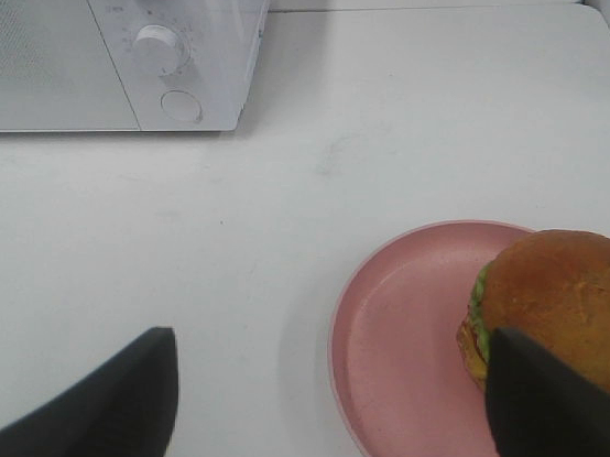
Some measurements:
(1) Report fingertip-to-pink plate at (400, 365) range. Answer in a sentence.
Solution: Distance from the claw tips to the pink plate at (400, 365) is estimated at 26.1 cm.
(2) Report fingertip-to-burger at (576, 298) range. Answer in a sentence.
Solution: Distance from the claw tips to the burger at (576, 298) is estimated at 20.2 cm.
